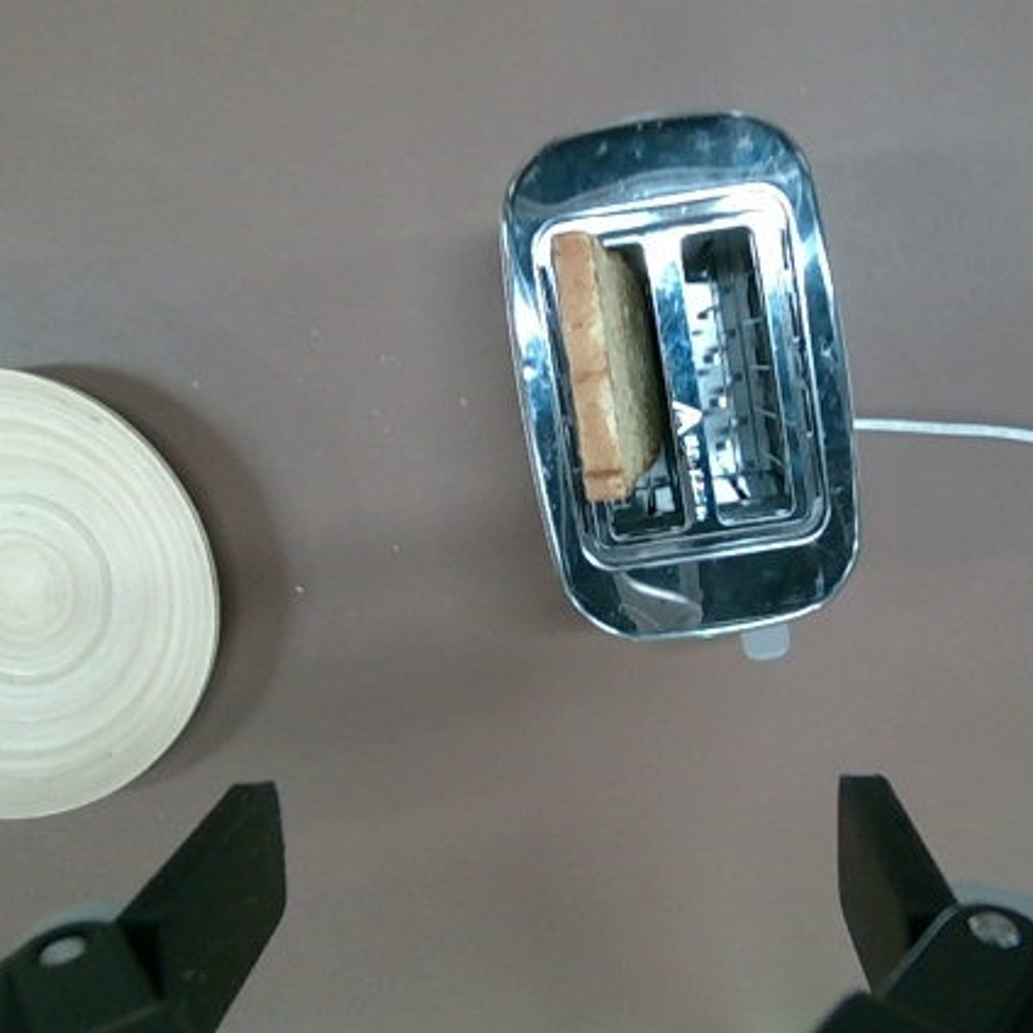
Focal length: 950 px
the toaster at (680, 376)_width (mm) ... 154
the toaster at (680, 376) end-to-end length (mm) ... 246
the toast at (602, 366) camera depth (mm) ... 357
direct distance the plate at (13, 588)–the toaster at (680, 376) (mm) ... 493
